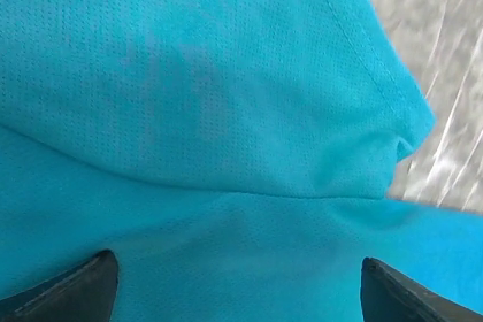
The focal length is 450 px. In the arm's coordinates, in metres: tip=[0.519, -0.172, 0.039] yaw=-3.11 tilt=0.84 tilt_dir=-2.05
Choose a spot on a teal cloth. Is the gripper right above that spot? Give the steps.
Teal cloth: pixel (194, 105)
Going straight down, the gripper lands at: (211, 251)
Offset right in the image ≈ -0.008 m
Offset up in the image ≈ 0.051 m
Image right, in the arm's axes = (cos(yaw), sin(yaw)) = (cos(-3.11), sin(-3.11)) = (-1.000, -0.032)
Image up, in the arm's axes = (-sin(yaw), cos(yaw)) = (0.032, -1.000)
Move = offset right * image right + offset up * image up = -0.008 * (-1.000, -0.032) + 0.051 * (0.032, -1.000) = (0.010, -0.051) m
Goal = tip + move = (0.519, -0.172) + (0.010, -0.051) = (0.529, -0.223) m
Distance to move = sqrt(0.010^2 + (-0.051)^2) = 0.052 m
Lined up (within 0.02 m)? 0.052 >= 0.02, so no
